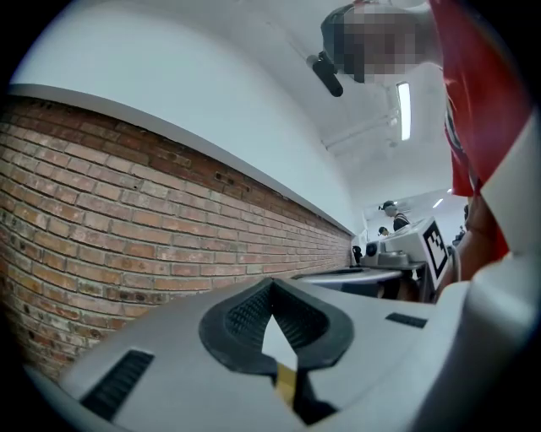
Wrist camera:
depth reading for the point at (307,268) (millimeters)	1136
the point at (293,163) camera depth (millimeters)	1008
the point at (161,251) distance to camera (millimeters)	394
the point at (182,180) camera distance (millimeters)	498
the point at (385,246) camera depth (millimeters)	132
